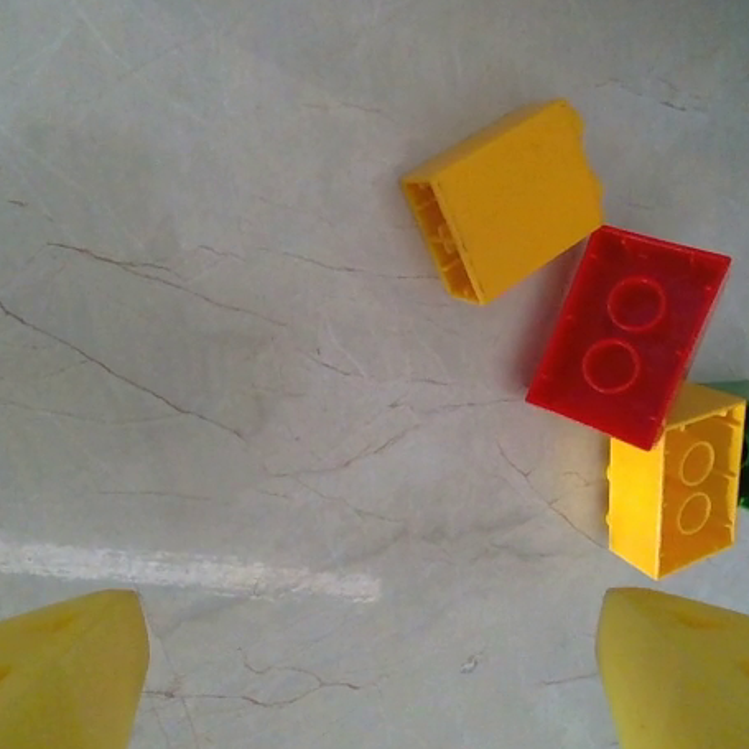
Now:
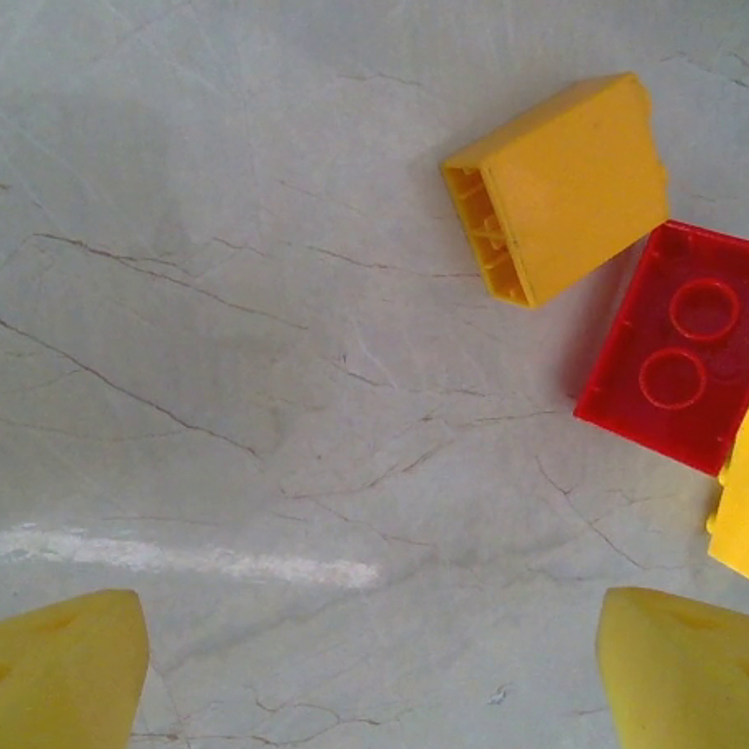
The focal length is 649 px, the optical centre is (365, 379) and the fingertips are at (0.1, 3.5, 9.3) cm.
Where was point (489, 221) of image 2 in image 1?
[442, 229]
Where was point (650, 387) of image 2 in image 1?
[592, 374]
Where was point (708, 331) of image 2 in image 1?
[640, 323]
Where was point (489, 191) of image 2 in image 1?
[440, 204]
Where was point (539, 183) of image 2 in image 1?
[484, 196]
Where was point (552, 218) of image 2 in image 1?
[497, 226]
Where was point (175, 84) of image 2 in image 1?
[167, 116]
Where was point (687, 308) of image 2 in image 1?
[622, 303]
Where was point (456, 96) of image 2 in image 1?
[413, 120]
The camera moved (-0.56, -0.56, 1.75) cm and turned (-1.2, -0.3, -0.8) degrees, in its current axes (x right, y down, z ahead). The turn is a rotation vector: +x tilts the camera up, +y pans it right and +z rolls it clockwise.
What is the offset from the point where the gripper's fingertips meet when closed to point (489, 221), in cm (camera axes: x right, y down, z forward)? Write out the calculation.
In image 1: (442, 229)
Lens distortion: small
With the camera's turn undone = (442, 229) rotated by (1.2, 0.3, 0.8) degrees = (448, 216)
Shift in x = 448 − 489 = -41 px
Pixels from centre = 448 − 365 = 83 px
Depth = (focal length × move right − pixels from centre × move ahead) / shift = (649 × (-0.56) − 83 × 1.75) / (-41) = (-363.44 − 145.25) / (-41) = -508.69 / (-41) = 12.4 cm
Right of the camera = (x − centre x) × depth / focal length = (489 − 365) × 12.4 / 649 = 2.4 cm
Down from the camera = (y − centre y) × depth / focal length = (221 − 379) × 12.4 / 649 = -3.0 cm
From the fingertips = (right, down, depth) − fingertips = (2.4, -3.0, 12.4) − (0.1, 3.5, 9.3) = (2.3, -6.5, 3.1) cm
Would the fingertips close on that exact spot? no
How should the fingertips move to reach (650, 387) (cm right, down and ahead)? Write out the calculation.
In image 1: (592, 374)
Lens distortion: small
With the camera's turn undone = (592, 374) rotated by (1.2, 0.3, 0.8) degrees = (596, 364)
Shift in x = 596 − 650 = -54 px
Pixels from centre = 596 − 365 = 231 px
Depth = (focal length × move right − pixels from centre × move ahead) / shift = (649 × (-0.56) − 231 × 1.75) / (-54) = (-363.44 − 404.25) / (-54) = -767.69 / (-54) = 14.2 cm
Right of the camera = (x − centre x) × depth / focal length = (650 − 365) × 14.2 / 649 = 6.2 cm
Down from the camera = (y − centre y) × depth / focal length = (387 − 379) × 14.2 / 649 = 0.2 cm
From the fingertips = (right, down, depth) − fingertips = (6.2, 0.2, 14.2) − (0.1, 3.5, 9.3) = (6.1, -3.3, 4.9) cm
Would the fingertips close on that exact spot? no
